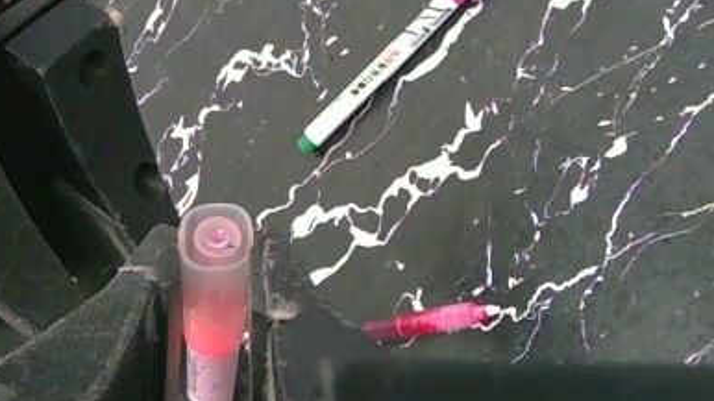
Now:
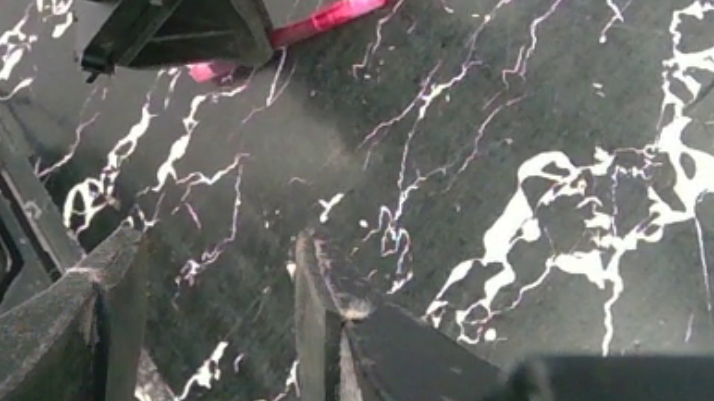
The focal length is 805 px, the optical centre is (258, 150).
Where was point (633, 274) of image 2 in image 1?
out of view
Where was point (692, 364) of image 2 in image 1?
on the gripper
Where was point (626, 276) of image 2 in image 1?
out of view
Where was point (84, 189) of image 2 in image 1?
out of view
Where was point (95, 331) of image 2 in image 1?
on the gripper
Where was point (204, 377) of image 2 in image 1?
out of view
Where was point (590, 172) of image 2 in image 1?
out of view
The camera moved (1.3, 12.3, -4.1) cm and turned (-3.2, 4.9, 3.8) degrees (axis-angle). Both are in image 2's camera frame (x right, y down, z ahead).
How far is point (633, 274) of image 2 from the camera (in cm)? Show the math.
In image 1: out of view, so can't triangulate
Estimated depth ≈ 28.2 cm
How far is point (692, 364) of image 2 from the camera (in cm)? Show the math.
In image 1: it moves with the camera, so can't triangulate
Estimated depth ≈ 3.5 cm
